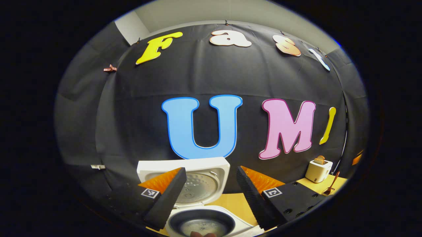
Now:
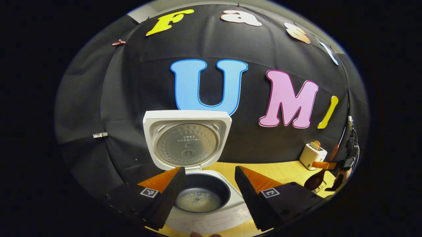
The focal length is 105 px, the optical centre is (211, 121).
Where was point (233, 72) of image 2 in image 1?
[227, 110]
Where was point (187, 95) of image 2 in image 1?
[181, 138]
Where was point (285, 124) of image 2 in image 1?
[286, 152]
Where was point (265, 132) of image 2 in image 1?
[267, 163]
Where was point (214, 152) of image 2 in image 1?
[215, 192]
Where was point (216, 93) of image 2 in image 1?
[211, 133]
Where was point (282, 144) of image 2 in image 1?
[286, 170]
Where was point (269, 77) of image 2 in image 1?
[266, 109]
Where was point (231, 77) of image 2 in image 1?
[226, 115]
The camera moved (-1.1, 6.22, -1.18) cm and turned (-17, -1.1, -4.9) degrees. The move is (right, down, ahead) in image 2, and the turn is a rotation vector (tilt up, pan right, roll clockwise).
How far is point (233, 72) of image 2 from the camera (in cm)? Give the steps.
Same point in image 1: (227, 110)
Lens distortion: too large to triangulate
Depth by eye ≈ 38.9 cm
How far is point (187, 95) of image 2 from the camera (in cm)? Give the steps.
Same point in image 1: (181, 138)
Lens distortion: too large to triangulate
Depth by eye ≈ 44.5 cm
